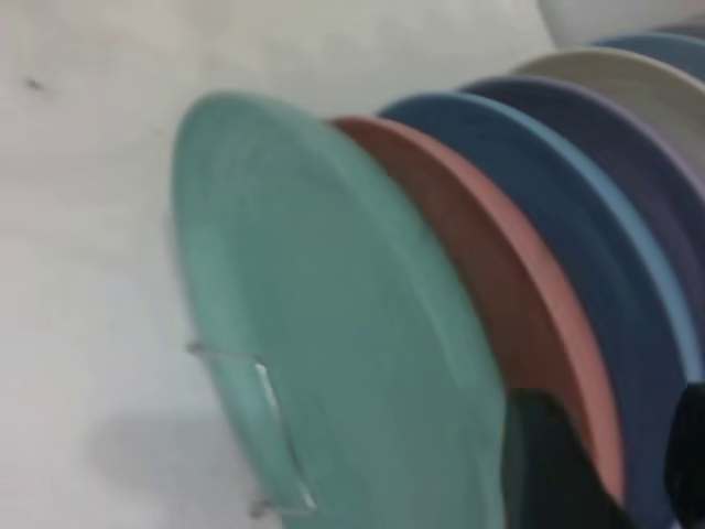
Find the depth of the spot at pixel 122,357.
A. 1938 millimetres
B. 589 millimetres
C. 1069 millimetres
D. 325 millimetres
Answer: D
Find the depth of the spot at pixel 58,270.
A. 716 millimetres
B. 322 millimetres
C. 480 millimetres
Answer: B
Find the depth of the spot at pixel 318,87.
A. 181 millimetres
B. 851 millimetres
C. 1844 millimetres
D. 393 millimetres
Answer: D
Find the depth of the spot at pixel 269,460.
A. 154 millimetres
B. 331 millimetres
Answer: B
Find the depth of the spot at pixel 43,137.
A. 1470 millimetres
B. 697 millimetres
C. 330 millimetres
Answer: C
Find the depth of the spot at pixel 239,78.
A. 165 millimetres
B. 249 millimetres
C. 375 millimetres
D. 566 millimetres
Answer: C
